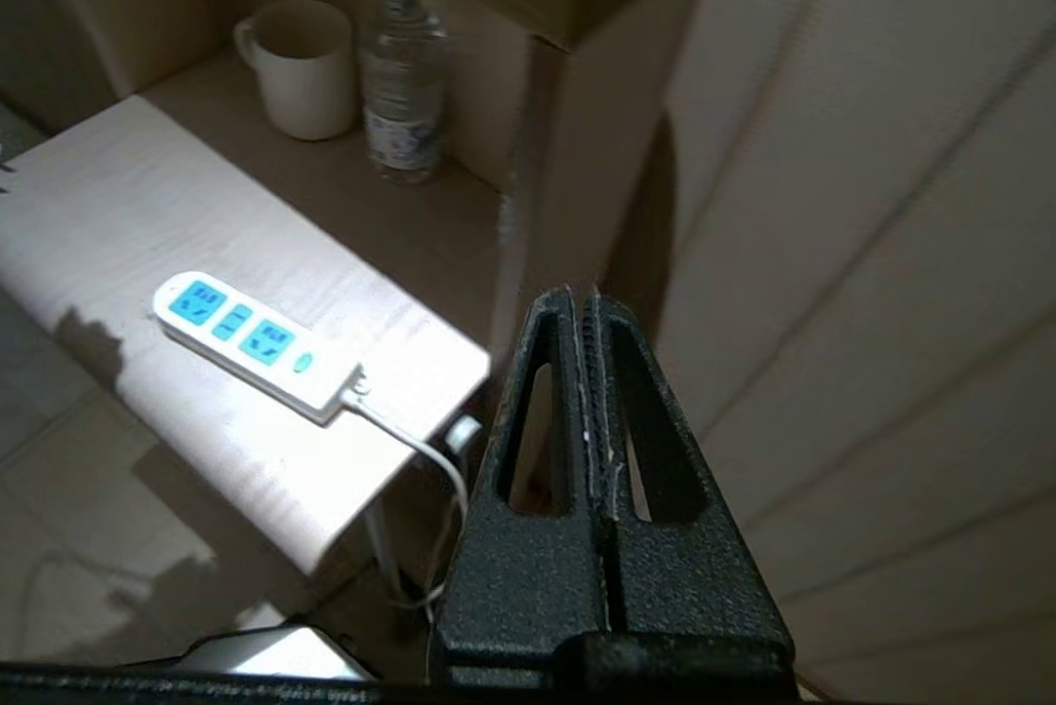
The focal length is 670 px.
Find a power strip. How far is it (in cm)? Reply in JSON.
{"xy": [216, 321], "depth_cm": 51.8}
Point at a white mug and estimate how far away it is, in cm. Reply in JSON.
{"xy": [294, 39], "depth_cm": 63.3}
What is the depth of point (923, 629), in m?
0.755
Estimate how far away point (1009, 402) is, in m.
0.487
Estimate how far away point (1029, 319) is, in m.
0.433
